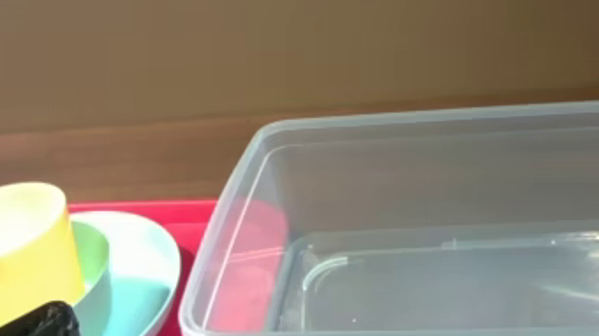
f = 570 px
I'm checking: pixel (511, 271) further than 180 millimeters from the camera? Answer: yes
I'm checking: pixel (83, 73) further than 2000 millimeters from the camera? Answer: no
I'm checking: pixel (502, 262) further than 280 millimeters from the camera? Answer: yes
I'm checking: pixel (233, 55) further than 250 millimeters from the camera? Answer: yes
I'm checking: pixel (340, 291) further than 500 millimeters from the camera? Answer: no
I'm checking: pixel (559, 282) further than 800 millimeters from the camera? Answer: no
